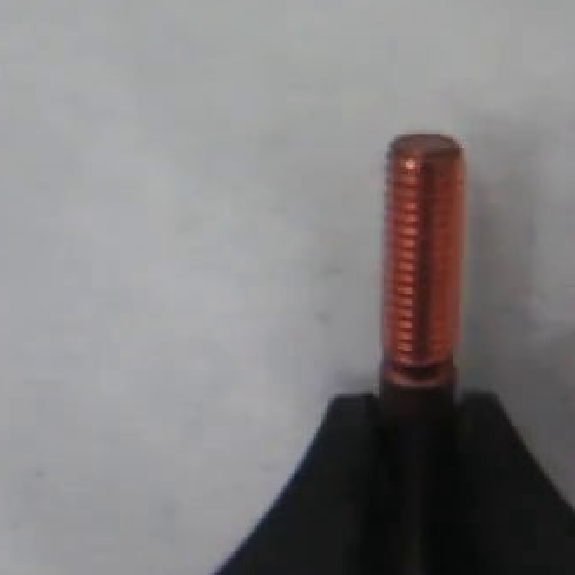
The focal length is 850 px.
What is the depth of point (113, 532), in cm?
15.2
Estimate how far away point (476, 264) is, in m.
0.119
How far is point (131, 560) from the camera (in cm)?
15.4
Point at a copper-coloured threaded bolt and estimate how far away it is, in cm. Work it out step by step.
Position in the image: (422, 282)
Endpoints: (419, 383), (427, 135)
Size in the image = sqrt((427 - 419)^2 + (383 - 135)^2) = 248 px
True size ≈ 3.0 cm
Depth = focal length * true size / size in the image = 850 * 3.0 / 248 = 10.3 cm
